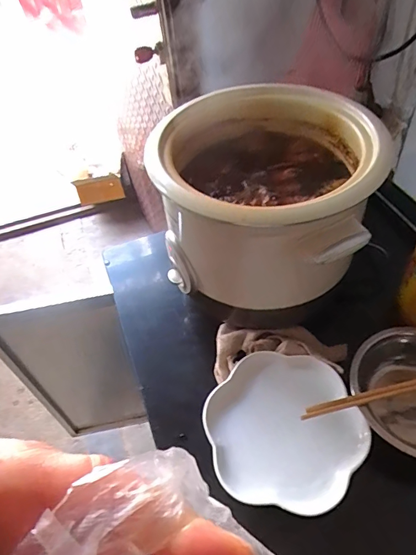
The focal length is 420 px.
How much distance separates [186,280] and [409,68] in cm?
51.0

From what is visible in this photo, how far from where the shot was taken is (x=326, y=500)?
44.8cm

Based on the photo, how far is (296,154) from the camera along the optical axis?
581mm

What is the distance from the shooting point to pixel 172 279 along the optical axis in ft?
1.95

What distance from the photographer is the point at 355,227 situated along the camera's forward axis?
45.4 cm

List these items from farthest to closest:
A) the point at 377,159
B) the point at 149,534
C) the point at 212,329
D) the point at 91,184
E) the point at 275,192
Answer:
1. the point at 91,184
2. the point at 212,329
3. the point at 275,192
4. the point at 377,159
5. the point at 149,534

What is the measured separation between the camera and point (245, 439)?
1.648ft

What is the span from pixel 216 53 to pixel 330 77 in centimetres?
29.3

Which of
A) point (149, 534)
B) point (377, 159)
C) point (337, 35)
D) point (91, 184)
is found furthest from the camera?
point (91, 184)

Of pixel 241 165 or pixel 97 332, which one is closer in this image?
pixel 241 165

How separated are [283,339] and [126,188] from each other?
1.89 metres

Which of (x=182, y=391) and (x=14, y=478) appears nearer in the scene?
(x=14, y=478)

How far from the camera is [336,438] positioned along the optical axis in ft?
1.61

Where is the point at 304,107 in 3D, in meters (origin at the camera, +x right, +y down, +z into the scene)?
(0.131, -0.230, 0.564)

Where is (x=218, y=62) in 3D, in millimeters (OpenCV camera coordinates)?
(26, -542, 1051)

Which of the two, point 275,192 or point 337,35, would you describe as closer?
point 275,192

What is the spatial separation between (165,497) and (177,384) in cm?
46.0

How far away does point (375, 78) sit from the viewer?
2.396 ft

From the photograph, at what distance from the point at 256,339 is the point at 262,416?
0.10m

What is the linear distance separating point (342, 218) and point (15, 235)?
1.96 meters

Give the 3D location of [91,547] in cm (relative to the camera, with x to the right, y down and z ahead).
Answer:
(-3.4, 7.9, 12.2)

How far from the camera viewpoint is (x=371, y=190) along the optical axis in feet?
1.43

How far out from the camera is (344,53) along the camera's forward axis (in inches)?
33.77
